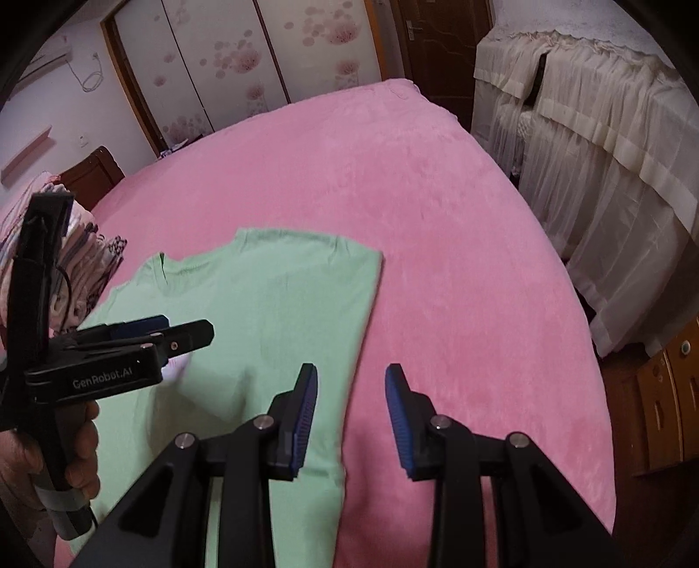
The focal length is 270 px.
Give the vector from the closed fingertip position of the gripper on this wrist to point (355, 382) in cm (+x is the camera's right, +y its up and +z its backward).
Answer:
(0.3, -2.0, -5.3)

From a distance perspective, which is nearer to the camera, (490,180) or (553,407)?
(553,407)

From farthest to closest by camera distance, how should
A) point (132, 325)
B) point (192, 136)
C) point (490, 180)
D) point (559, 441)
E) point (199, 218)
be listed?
point (192, 136), point (199, 218), point (490, 180), point (132, 325), point (559, 441)

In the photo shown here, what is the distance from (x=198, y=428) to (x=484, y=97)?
66.81 inches

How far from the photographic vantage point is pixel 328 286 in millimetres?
231

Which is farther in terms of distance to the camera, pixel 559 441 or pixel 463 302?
pixel 463 302

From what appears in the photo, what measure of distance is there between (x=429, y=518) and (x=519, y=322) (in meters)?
0.154

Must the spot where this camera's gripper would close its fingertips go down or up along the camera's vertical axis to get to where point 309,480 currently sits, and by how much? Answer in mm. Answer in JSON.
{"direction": "down", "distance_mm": 81}

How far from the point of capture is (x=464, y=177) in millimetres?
290

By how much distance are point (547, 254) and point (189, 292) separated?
39.9cm

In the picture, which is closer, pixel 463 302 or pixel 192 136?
pixel 463 302

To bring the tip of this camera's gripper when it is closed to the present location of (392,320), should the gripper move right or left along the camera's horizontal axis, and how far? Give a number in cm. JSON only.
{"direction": "right", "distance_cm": 3.1}

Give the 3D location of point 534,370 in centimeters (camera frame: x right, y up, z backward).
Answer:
(13.1, -4.9, -15.3)

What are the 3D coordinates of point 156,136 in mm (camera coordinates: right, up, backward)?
(-1806, 1538, -1627)

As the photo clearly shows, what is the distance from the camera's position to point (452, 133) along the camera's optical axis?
14.36 inches

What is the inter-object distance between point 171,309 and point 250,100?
2043mm

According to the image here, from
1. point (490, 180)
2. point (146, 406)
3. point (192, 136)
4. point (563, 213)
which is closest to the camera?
point (146, 406)

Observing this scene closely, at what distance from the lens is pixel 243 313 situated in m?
0.240

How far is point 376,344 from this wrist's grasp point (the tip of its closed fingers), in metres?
0.069

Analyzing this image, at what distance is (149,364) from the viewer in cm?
9.6

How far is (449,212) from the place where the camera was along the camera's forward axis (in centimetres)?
25.9

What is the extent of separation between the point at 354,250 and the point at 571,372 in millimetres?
217

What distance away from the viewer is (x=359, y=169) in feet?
1.158

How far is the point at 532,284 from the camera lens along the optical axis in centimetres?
19.3

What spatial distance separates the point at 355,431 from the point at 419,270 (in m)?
0.141

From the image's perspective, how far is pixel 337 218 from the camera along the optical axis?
29.4cm

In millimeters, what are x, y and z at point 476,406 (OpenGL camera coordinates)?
(83, -69, -151)
